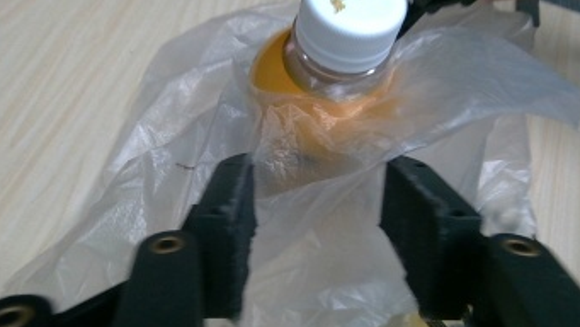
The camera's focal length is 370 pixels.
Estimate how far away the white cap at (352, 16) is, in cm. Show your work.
Actual size: about 2.7 cm
Opposite edges: (303, 0), (396, 31)
Apparent size = sqrt((396 - 303)^2 + (31 - 0)^2) = 98 px
Distance from the camera = focal length * actual size / apparent size = 370 * 2.7 / 98 = 10.2 cm
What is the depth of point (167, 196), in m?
0.236
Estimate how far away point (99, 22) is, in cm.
29.3
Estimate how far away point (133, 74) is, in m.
0.278
